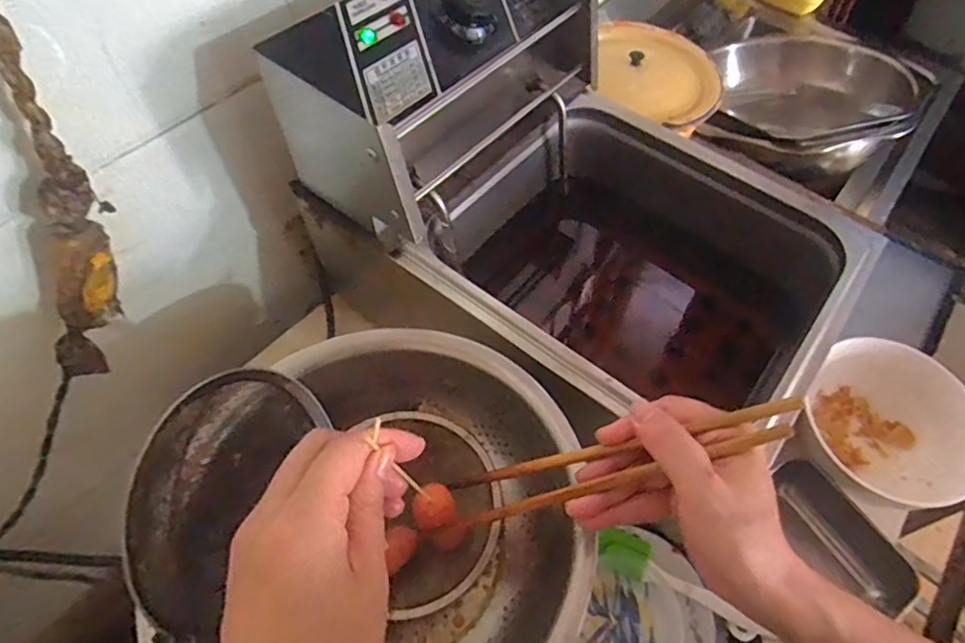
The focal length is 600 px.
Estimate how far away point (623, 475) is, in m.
0.320
